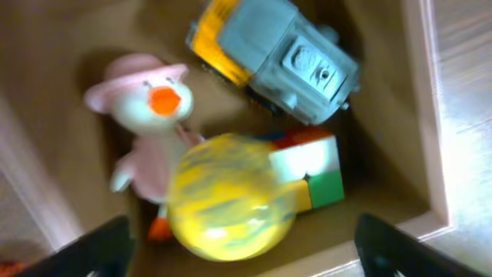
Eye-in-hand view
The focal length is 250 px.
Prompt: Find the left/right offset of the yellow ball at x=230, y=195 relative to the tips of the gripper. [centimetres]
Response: 0.8 cm to the left

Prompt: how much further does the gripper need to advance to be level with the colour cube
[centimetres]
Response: 7.1 cm

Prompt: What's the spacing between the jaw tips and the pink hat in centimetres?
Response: 11.8 cm

